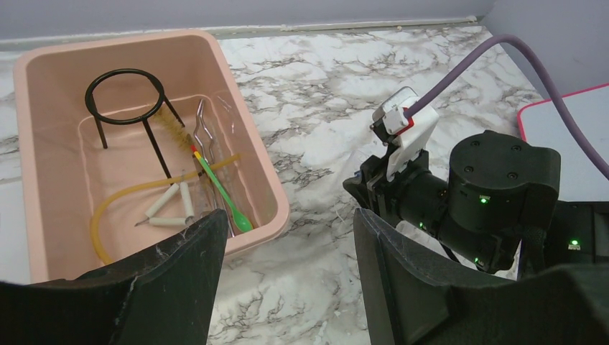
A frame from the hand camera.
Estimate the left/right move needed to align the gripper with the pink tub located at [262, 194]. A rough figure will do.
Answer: Best guess: 4 centimeters to the left.
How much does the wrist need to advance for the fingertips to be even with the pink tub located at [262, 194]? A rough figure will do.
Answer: 13 centimeters or so.
